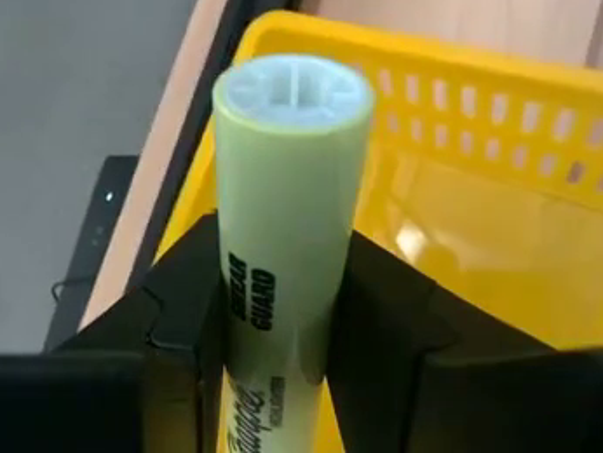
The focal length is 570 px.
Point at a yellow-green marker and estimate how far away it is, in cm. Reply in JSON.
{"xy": [279, 244], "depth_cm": 7.0}
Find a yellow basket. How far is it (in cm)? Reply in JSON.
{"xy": [530, 202], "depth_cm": 15.9}
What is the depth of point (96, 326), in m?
0.06
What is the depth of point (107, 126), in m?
1.34
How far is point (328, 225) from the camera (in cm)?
6.9
